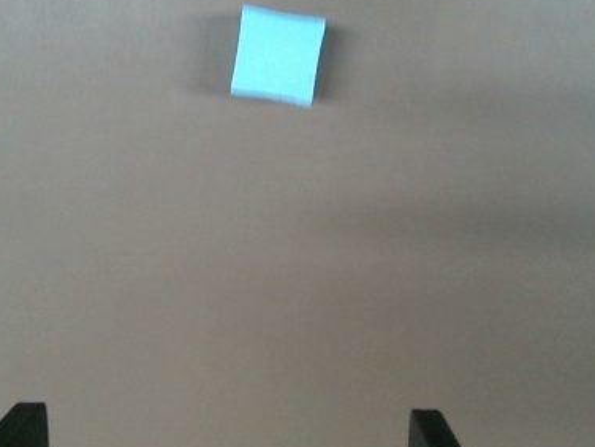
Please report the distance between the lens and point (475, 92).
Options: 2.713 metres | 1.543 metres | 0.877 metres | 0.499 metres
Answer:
0.499 metres
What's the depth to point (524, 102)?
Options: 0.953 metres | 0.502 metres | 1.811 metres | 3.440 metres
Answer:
0.502 metres
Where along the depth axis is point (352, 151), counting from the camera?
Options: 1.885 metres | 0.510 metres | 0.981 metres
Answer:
0.510 metres
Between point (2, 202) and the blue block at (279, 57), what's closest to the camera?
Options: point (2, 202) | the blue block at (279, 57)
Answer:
the blue block at (279, 57)
